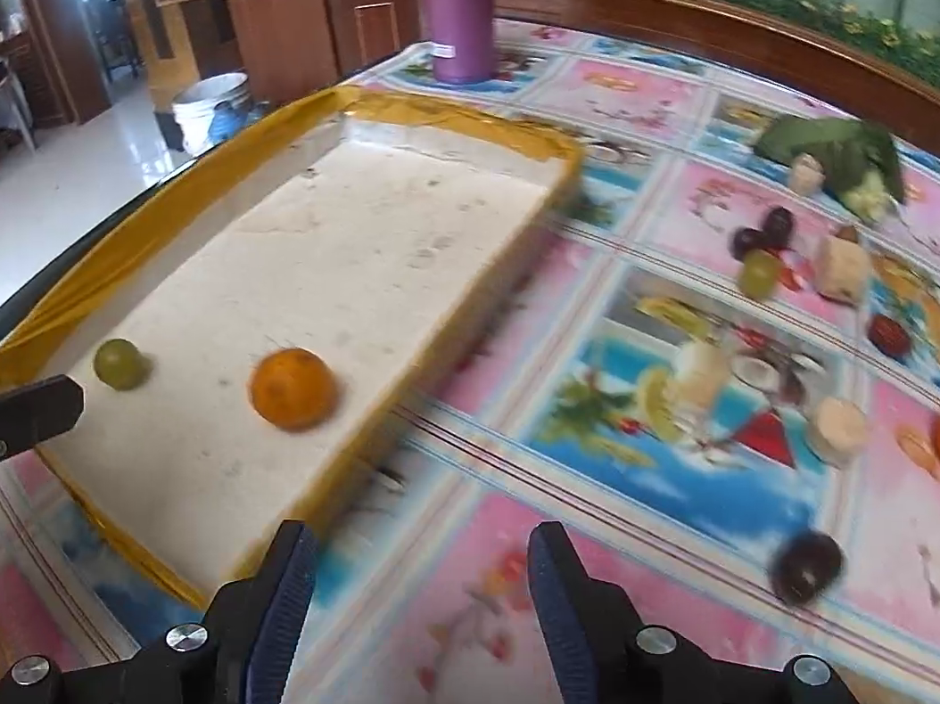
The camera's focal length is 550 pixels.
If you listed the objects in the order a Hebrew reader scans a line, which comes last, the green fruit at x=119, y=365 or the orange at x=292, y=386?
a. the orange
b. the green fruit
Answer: b. the green fruit
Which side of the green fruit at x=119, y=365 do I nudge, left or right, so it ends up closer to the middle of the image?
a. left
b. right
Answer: a. left
